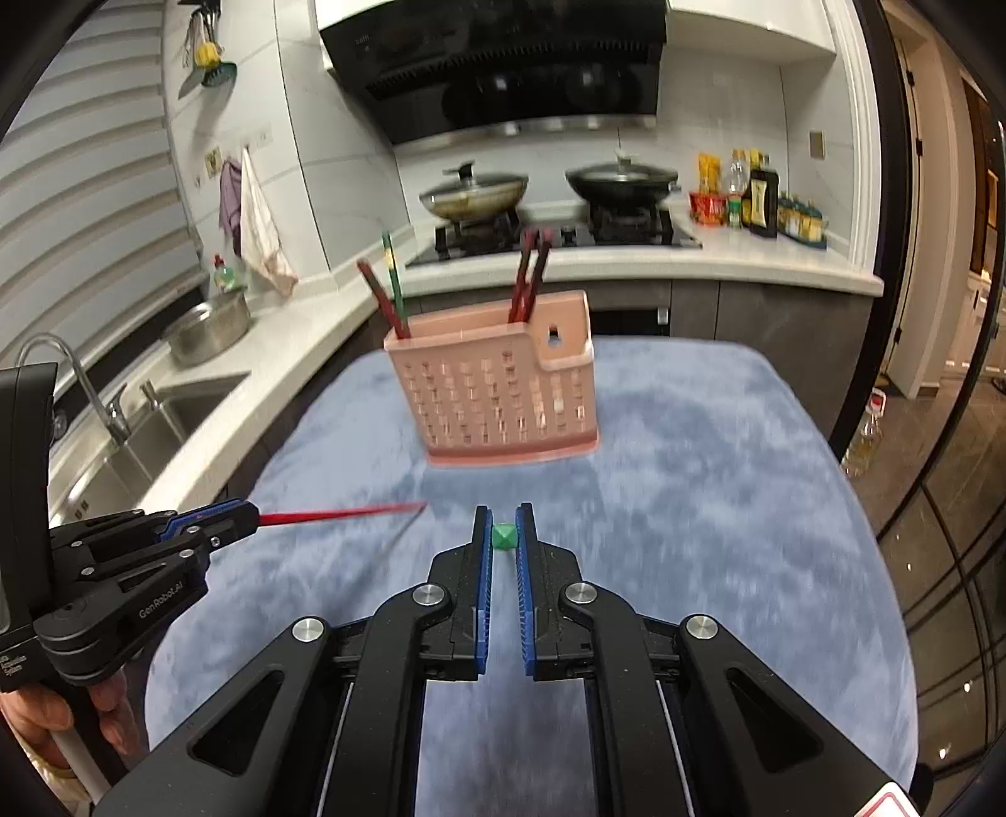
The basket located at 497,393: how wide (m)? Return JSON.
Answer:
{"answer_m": 0.178}
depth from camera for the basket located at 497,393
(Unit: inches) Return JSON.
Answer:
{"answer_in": 14.0}
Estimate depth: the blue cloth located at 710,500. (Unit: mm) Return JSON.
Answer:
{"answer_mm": 307}
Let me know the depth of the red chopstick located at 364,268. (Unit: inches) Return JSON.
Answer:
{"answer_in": 13.8}
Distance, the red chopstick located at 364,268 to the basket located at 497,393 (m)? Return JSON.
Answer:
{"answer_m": 0.185}
